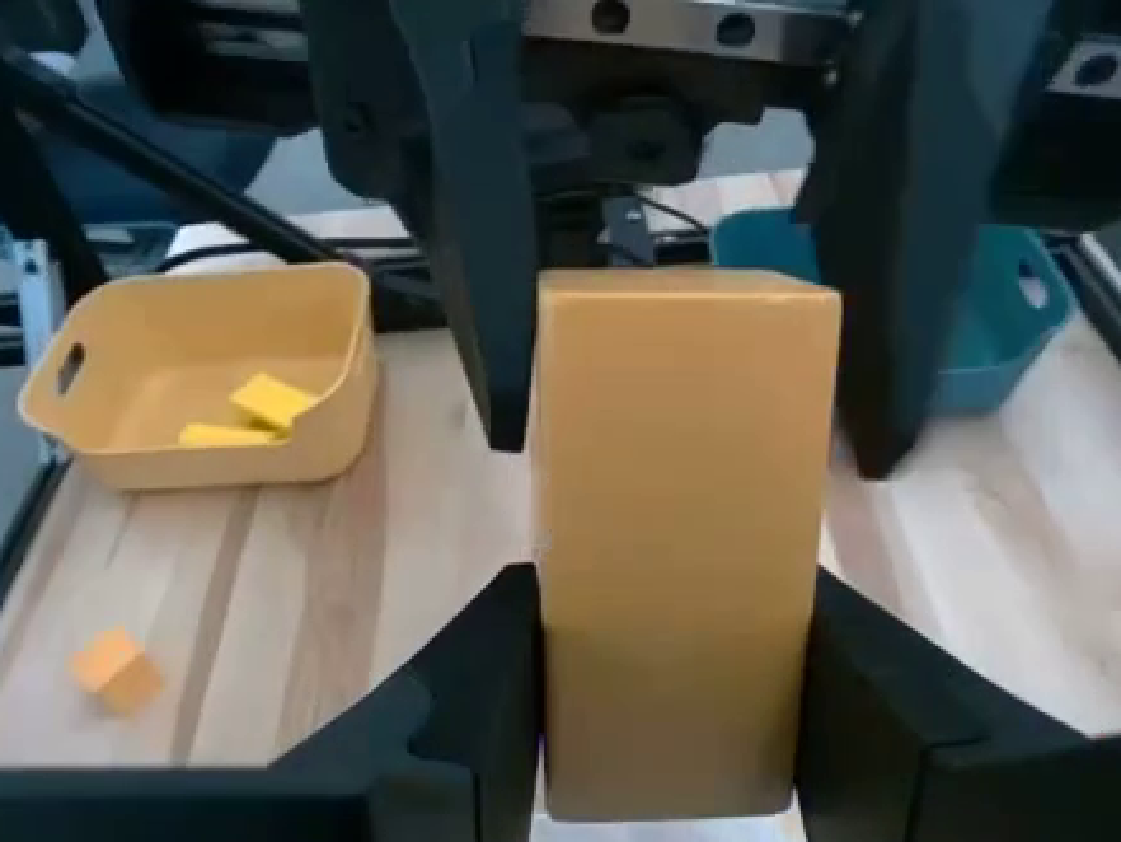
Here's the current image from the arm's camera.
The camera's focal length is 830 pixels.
Measured across, the yellow-orange block at [120, 675] comes to 4 cm.
Between the yellow-orange block at [120, 675] and the yellow block at [273, 395], the one closer to the camera is the yellow-orange block.
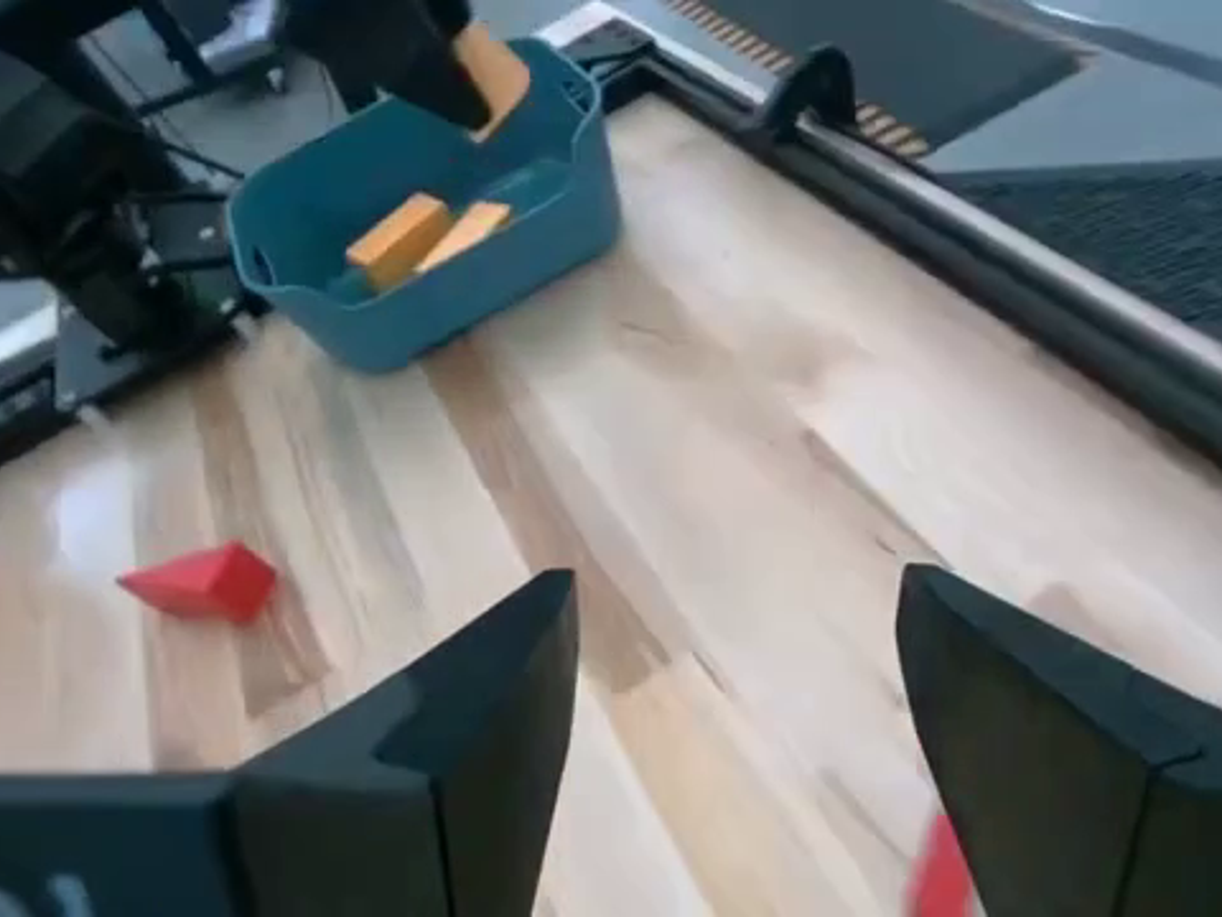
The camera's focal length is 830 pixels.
Between the yellow block at [484, 217] and the red wedge block at [212, 584], the one closer to the camera is the red wedge block.
